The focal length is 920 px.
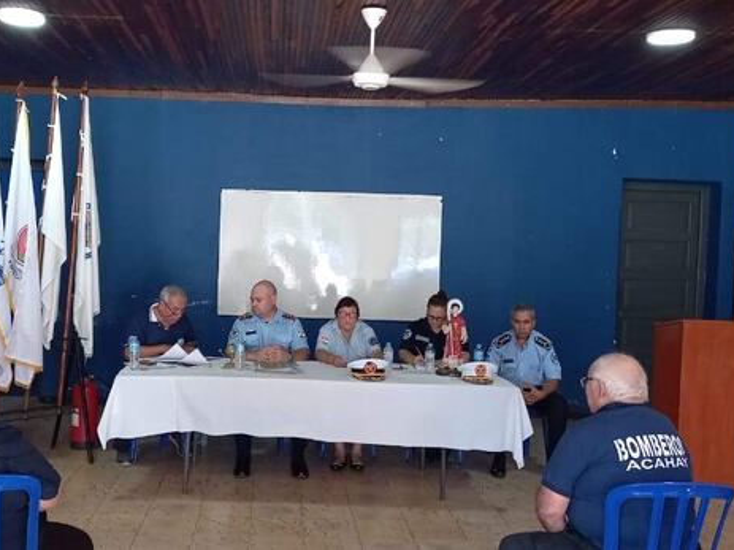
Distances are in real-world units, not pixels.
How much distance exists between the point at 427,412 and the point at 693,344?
4.56ft

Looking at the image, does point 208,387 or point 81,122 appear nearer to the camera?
point 208,387

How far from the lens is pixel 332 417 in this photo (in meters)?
4.45

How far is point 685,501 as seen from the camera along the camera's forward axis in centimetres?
235

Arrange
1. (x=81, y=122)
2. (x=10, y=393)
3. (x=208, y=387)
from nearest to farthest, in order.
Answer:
(x=208, y=387) < (x=81, y=122) < (x=10, y=393)

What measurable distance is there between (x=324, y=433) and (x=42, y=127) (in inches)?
139

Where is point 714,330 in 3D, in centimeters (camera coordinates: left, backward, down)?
(-172, -473, 28)

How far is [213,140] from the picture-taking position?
6688 mm

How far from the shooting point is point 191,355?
4826 mm

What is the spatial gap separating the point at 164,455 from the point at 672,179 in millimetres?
4195

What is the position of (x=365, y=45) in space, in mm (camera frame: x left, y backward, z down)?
(11, -5013, -1247)

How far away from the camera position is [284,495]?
4564mm

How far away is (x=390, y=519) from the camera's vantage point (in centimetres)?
426

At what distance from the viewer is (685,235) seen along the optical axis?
7105 millimetres

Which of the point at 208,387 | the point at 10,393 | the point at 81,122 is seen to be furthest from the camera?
the point at 10,393

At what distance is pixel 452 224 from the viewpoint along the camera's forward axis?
6867 mm

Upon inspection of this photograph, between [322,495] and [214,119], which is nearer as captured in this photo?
[322,495]

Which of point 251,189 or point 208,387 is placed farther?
point 251,189

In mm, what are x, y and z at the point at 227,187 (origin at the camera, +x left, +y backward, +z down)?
(1025, -6715, -640)

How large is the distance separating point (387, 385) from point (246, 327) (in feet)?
4.20

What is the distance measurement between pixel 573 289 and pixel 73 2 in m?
4.19

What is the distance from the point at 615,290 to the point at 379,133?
6.88 feet

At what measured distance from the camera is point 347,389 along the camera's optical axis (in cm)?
443
